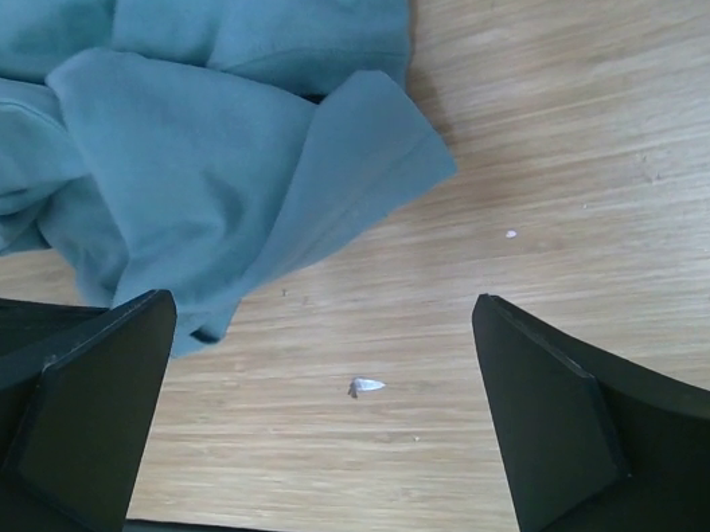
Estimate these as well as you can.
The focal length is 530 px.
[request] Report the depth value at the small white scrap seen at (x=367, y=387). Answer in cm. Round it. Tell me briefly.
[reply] Approximately 27 centimetres.
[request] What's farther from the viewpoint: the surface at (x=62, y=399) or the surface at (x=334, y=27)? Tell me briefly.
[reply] The surface at (x=334, y=27) lies farther out.
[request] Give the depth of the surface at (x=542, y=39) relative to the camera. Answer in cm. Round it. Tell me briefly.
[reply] It's 20 centimetres away.
